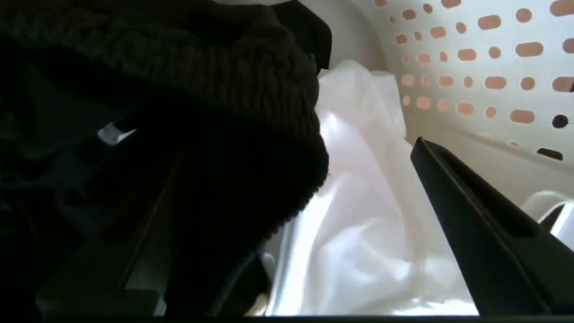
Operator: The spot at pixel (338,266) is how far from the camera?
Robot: The spot at pixel (338,266) sits about 0.188 m away.
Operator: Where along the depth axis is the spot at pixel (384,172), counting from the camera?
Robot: The depth is 0.238 m.
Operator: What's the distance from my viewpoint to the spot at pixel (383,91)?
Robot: I'd say 0.374 m.
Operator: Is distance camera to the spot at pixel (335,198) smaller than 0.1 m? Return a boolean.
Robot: False
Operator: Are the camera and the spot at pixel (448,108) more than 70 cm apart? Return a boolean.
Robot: False
